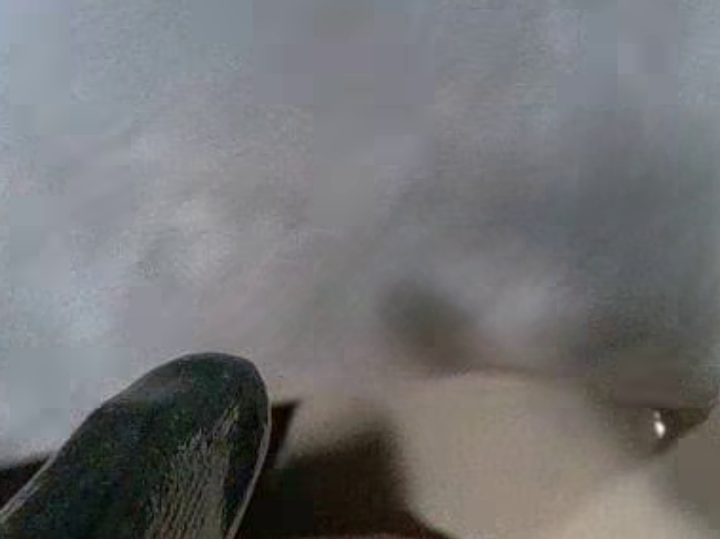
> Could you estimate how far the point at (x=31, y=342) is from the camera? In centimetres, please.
16.3
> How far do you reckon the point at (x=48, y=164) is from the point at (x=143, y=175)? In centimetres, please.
1.7
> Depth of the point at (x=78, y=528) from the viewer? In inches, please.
2.5
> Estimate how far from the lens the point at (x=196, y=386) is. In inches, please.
3.5
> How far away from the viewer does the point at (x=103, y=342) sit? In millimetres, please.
166
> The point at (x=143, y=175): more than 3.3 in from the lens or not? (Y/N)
Y
